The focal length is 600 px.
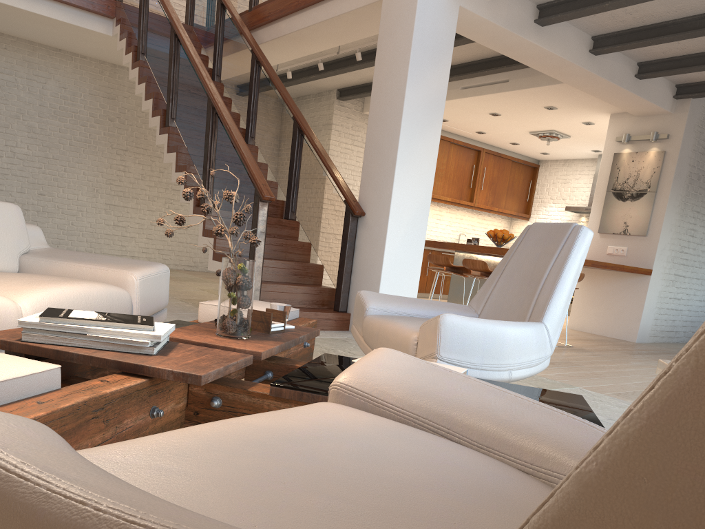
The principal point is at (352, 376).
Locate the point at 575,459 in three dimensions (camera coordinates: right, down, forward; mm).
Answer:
(354, 131, 953)

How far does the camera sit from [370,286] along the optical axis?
17.0 feet

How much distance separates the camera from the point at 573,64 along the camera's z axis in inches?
232

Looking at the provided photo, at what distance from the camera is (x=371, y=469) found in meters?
0.90

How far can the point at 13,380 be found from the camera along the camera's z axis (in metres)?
1.25

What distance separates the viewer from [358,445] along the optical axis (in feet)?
3.28

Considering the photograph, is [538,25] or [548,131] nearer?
[538,25]

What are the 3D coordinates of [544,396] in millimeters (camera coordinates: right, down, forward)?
(646, 67, 2021)

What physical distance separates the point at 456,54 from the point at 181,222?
603 centimetres

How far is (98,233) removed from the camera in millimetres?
9081

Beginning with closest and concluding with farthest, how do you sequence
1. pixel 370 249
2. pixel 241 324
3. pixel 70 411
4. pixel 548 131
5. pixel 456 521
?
1. pixel 456 521
2. pixel 70 411
3. pixel 241 324
4. pixel 370 249
5. pixel 548 131

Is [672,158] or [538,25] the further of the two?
[672,158]

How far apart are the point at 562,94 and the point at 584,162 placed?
14.0ft

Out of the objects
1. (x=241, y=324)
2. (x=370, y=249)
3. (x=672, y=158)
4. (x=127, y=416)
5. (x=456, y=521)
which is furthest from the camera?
(x=672, y=158)

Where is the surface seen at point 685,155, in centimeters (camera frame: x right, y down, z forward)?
(400, -265, 721)

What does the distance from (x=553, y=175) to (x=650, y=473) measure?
40.6 ft

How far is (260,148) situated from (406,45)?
2.24 metres

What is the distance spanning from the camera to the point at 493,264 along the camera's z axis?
672 centimetres

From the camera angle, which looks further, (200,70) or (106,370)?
(200,70)

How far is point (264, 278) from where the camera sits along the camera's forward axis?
5.34 metres

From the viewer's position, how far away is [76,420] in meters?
1.31

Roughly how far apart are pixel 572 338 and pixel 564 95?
9.59 ft

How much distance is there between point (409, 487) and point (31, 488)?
0.50 metres
